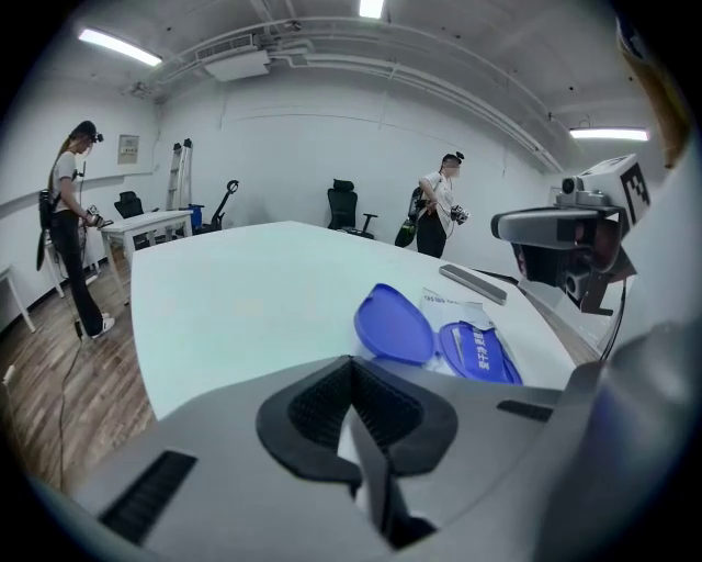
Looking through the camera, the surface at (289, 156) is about 2.2 metres away.
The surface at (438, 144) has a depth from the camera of 2.1 metres.
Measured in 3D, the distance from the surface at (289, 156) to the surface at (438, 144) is 2.4 metres.
